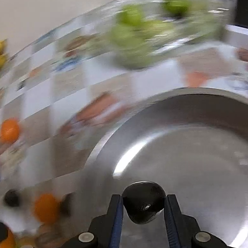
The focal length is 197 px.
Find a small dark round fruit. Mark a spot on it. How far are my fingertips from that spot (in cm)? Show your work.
Where the fingertips would meet: at (143, 204), depth: about 12.9 cm
Small dark round fruit: at (143, 202), depth: about 12.5 cm
Forward = object depth - fingertip depth = 12.5 - 12.9 = -0.4 cm
Right of the fingertips: about 0.0 cm
Down from the fingertips: about -0.3 cm
Total distance = sqrt(forward^2 + right^2 + down^2) = sqrt((-0.4)^2 + 0.0^2 + (-0.3)^2) = 0.5 cm
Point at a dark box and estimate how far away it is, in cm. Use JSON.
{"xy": [246, 5], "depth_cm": 17.4}
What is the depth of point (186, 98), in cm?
19.5
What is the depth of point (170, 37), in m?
0.22
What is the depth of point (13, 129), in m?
0.26
